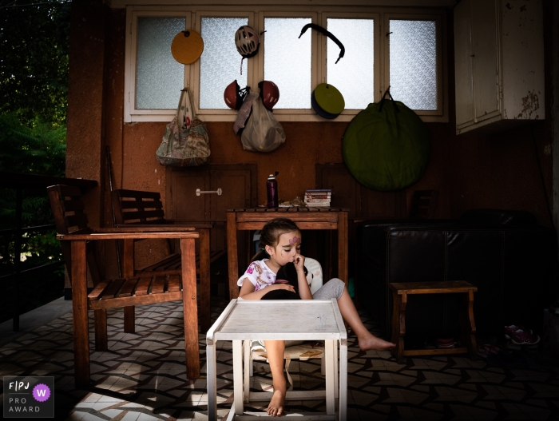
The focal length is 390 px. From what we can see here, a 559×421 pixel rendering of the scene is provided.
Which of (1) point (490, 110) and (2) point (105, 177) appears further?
(2) point (105, 177)

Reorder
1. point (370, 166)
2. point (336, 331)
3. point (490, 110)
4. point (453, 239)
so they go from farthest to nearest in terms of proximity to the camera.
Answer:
1. point (370, 166)
2. point (490, 110)
3. point (453, 239)
4. point (336, 331)

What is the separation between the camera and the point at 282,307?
4.77 ft

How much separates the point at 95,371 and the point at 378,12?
420cm

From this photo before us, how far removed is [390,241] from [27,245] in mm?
5072

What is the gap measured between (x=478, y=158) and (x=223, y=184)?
2483mm

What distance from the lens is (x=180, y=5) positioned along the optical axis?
420 cm

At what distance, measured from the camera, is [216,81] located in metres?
4.19

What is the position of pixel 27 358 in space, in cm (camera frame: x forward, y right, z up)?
(226, -145, -85)

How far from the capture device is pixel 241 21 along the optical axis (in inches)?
166

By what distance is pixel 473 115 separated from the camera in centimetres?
311

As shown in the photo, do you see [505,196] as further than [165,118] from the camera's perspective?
No

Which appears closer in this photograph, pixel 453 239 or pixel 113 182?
pixel 453 239

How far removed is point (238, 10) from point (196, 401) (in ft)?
12.6

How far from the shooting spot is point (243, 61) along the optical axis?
13.7ft

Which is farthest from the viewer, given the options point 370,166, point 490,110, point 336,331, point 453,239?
point 370,166

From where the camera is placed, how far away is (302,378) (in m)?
1.98

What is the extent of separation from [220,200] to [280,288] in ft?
8.32

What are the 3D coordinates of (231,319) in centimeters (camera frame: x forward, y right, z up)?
(132, -16, -36)

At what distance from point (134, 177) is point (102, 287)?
90.2 inches

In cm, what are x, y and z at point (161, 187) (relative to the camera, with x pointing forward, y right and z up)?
(415, -125, 25)

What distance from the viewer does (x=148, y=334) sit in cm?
272

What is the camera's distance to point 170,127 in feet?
12.7
